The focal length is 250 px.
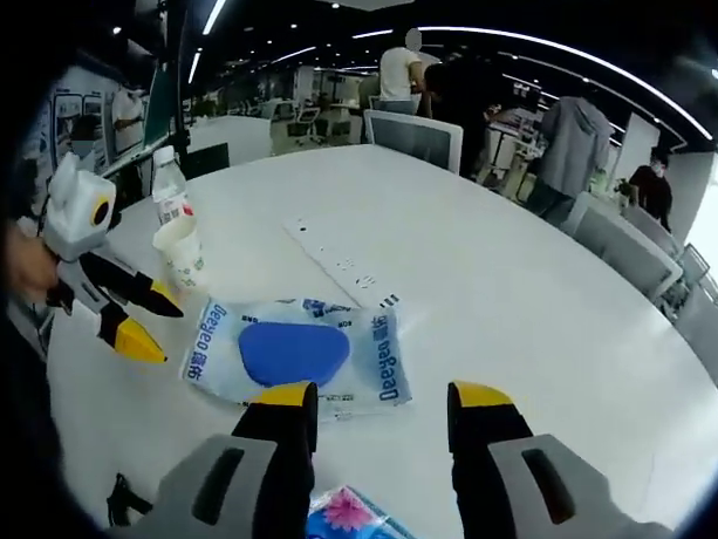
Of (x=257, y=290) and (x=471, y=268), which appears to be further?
(x=471, y=268)

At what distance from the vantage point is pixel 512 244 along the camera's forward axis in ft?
1.445

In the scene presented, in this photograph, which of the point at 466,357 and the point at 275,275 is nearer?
the point at 466,357

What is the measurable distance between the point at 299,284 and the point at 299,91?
5625 mm

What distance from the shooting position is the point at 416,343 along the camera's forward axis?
0.257 metres

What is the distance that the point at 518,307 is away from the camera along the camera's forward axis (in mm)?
304

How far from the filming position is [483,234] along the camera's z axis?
0.453 m

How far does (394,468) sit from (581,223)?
75.2cm

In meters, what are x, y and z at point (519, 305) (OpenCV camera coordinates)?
(0.235, 0.052, 0.309)

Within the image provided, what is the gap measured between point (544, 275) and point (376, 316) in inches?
13.56

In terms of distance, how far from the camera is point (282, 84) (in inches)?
157.52

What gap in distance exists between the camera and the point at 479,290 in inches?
12.92

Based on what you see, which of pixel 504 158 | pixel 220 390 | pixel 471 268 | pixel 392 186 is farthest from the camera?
pixel 504 158

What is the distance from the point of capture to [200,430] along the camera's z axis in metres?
0.159

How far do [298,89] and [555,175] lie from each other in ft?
16.971

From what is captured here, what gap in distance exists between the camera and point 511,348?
0.824ft

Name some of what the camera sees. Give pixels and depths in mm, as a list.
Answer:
- pouch (295, 352): 218 mm
- power strip (339, 260): 356 mm

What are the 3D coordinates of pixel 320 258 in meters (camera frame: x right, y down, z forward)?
(-0.056, -0.016, 0.357)
